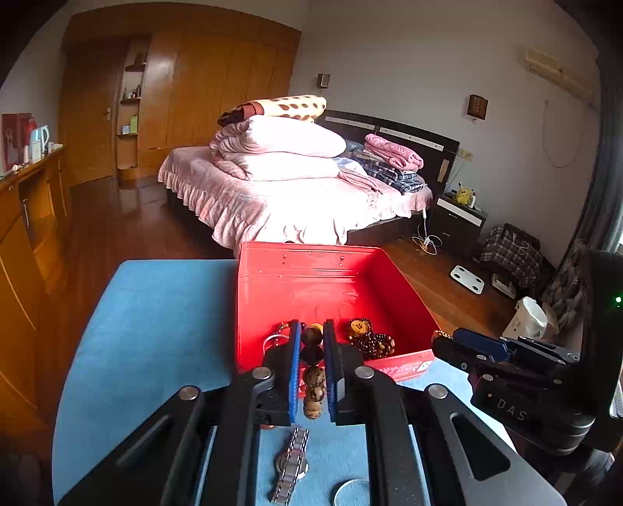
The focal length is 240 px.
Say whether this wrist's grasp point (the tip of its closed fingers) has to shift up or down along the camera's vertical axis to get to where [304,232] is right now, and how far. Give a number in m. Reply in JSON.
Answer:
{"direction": "up", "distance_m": 0.175}

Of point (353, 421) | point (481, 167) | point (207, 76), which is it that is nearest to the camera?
point (353, 421)

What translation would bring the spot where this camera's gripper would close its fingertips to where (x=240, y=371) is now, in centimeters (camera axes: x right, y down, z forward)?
(-6.4, 6.1, 6.4)

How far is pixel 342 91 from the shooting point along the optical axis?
8.347 ft

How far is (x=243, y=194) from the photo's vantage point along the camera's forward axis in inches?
37.67

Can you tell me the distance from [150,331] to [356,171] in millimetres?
1493

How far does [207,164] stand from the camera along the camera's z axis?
4.068ft

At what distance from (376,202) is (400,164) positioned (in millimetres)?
448

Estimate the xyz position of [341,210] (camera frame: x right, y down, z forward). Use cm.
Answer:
(15.0, -27.4, 118.2)

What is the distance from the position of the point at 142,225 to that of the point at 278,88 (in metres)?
3.023

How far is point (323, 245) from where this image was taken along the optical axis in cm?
40.1

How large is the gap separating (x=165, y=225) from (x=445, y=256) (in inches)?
92.32

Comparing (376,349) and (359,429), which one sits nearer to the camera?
(359,429)

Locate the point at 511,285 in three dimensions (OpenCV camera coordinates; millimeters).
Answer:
(1787, 182, 1584)

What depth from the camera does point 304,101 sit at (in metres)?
1.039

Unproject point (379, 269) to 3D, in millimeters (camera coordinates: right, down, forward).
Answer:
(122, 8, 421)

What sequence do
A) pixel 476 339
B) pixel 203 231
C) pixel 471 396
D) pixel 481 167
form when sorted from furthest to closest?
pixel 481 167
pixel 203 231
pixel 471 396
pixel 476 339

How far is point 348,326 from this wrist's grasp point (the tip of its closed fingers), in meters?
0.216

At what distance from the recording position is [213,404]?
0.063 metres

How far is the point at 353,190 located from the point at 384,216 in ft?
1.225

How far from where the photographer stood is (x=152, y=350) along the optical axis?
241mm

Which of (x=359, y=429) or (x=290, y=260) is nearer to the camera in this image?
(x=359, y=429)

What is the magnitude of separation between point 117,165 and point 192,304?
3.409 meters

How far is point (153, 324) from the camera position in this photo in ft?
0.898

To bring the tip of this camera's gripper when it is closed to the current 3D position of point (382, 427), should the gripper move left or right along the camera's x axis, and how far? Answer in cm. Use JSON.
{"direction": "right", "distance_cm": 1.8}

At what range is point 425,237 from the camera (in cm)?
201.3

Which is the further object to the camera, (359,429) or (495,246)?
(495,246)
